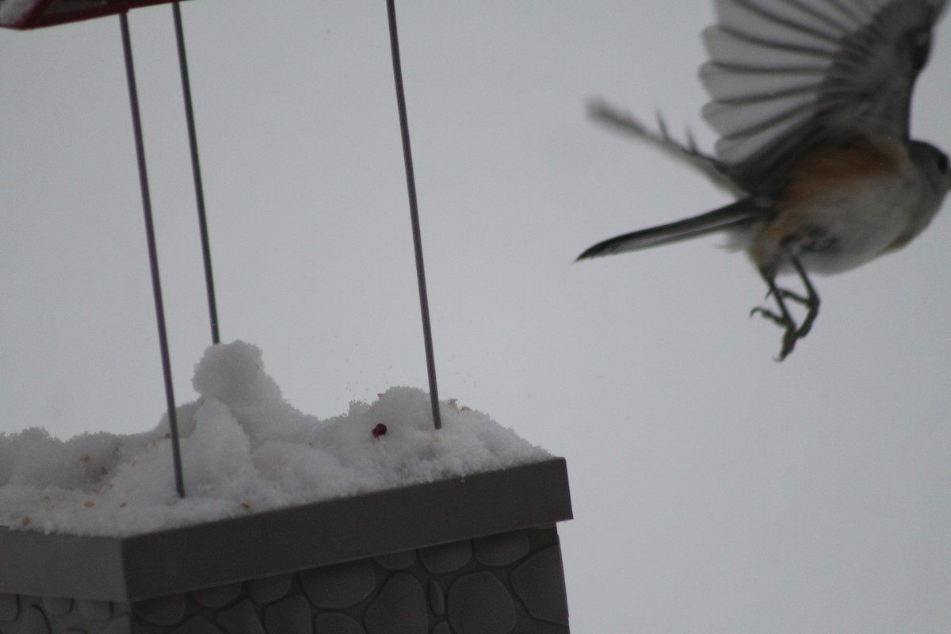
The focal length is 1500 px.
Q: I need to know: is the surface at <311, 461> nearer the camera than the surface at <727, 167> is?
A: Yep
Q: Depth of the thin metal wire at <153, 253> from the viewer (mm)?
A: 494
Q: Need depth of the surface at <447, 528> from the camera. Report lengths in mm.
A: 505
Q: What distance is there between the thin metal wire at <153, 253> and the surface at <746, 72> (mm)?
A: 231
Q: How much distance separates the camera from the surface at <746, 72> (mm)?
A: 564
